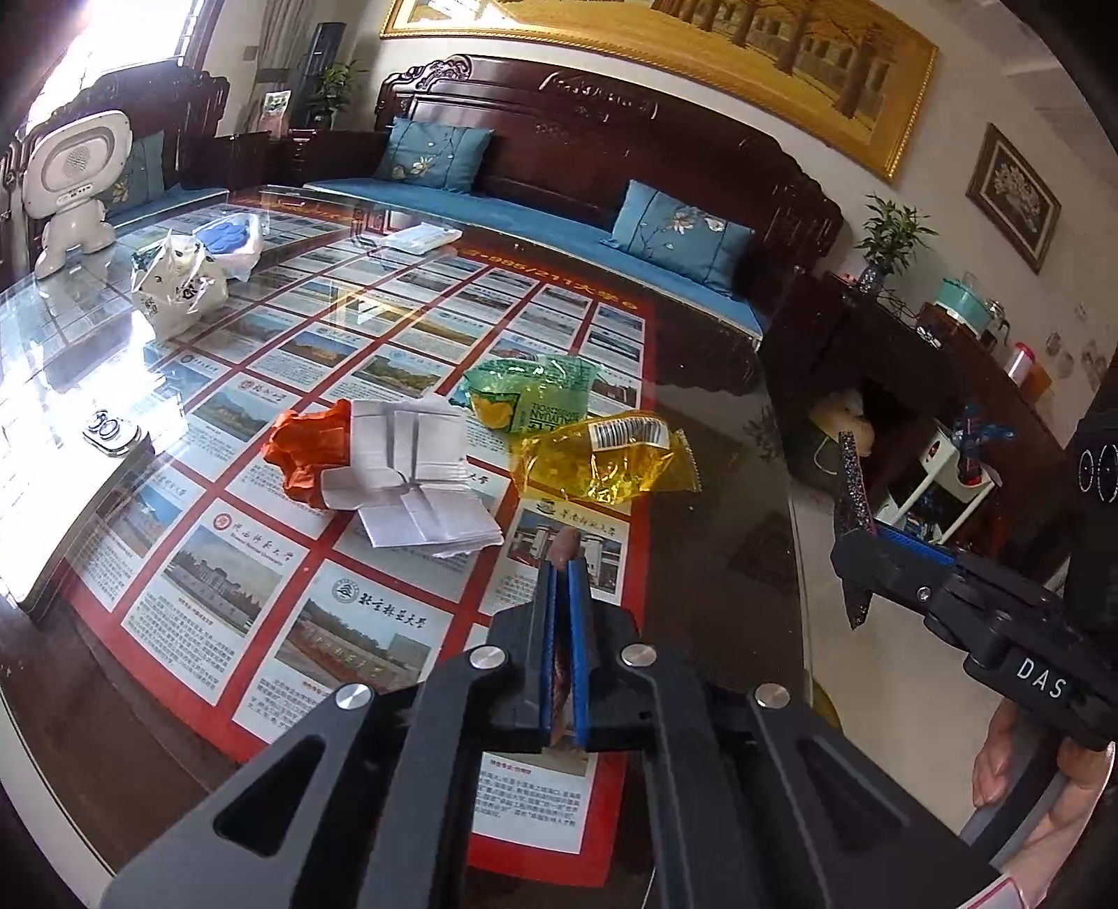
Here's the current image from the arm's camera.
[request] A box must be placed so both the yellow packet near (608, 455) and the remote are to its left in the image. Which one should it sit just beside, the remote or the yellow packet near (608, 455)? Return JSON.
[reply] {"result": "the yellow packet"}
[request] From the camera's view, is the claim 'the green packet near (532, 392) is not left of the orange wrapper' mistaken? Return JSON.
[reply] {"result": "no"}
[request] After applying np.flipud to the image, which would appear lower, the orange wrapper or the remote? Return JSON.
[reply] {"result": "the remote"}
[request] Would the orange wrapper have to move leftward in the picture to reach its centre? Return JSON.
[reply] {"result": "no"}
[request] Which of the yellow packet near (608, 455) or the remote sits with a smaller gap to the image's lower border? Return JSON.
[reply] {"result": "the yellow packet"}
[request] Dragging the mouse pointer from the yellow packet near (608, 455) to the remote in this image, which way would it move, left or right? Return JSON.
[reply] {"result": "left"}
